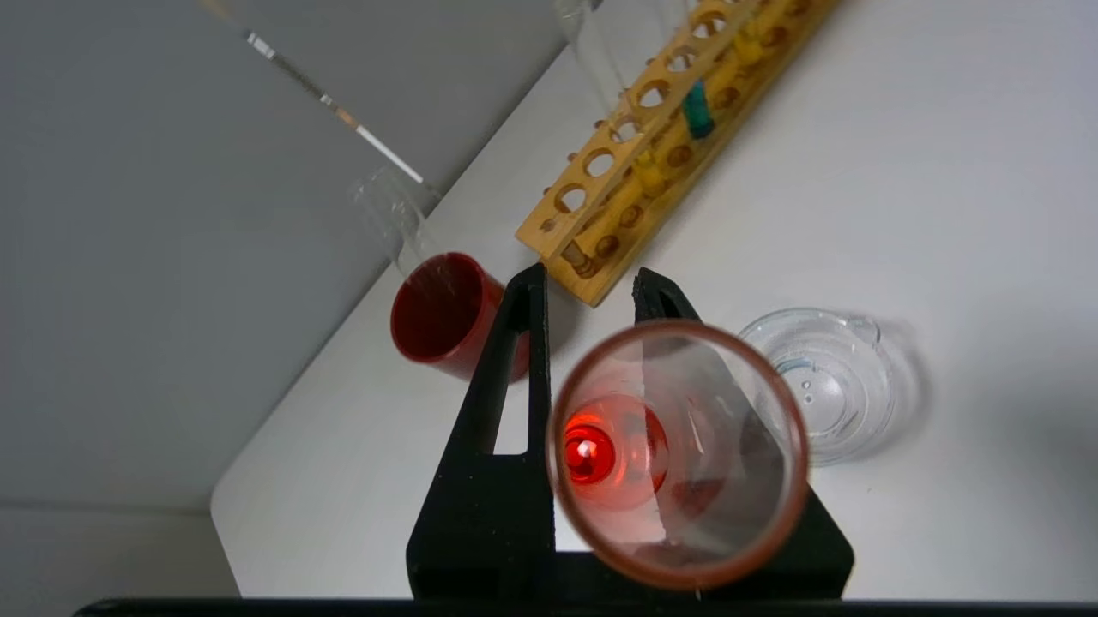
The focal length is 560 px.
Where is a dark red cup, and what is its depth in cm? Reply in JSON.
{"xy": [448, 301], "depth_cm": 42.3}
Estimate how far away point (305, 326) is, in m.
0.539
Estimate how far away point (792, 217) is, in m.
0.383
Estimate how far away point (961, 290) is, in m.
0.318
